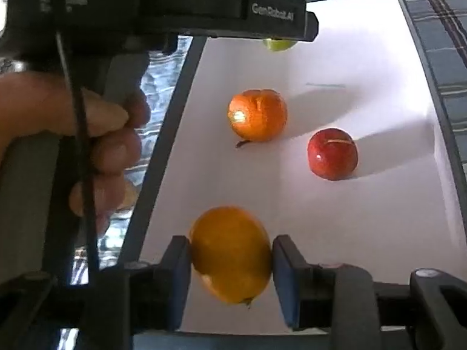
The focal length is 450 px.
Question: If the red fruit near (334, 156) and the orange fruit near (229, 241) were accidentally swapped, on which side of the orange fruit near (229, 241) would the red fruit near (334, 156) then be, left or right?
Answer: left

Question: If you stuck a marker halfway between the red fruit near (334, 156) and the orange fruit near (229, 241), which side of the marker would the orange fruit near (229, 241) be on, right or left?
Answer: left

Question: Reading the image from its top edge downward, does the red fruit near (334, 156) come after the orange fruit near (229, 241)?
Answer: no

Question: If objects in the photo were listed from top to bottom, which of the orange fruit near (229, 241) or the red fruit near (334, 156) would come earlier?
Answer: the red fruit

